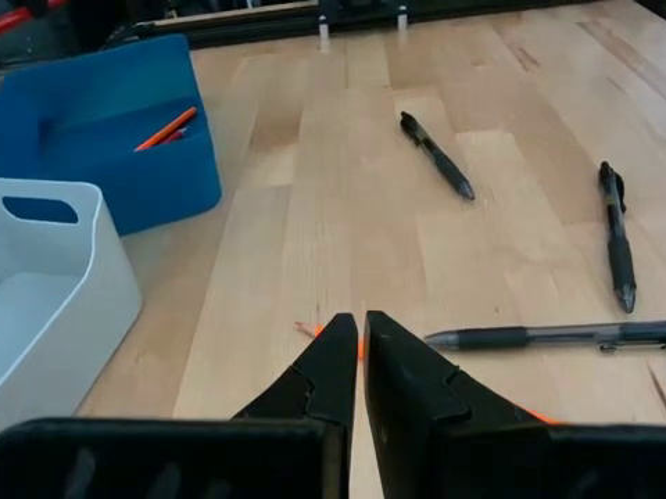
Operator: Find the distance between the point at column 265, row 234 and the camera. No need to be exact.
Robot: I'd say 0.33 m.
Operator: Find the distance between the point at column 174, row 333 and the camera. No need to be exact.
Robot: I'd say 0.27 m.
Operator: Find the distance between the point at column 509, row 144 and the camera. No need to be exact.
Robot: I'd say 0.38 m.
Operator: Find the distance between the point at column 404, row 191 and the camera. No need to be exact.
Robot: I'd say 0.35 m.
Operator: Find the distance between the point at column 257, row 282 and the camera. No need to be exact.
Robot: I'd say 0.29 m.
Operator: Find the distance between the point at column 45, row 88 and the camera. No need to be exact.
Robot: I'd say 0.47 m.
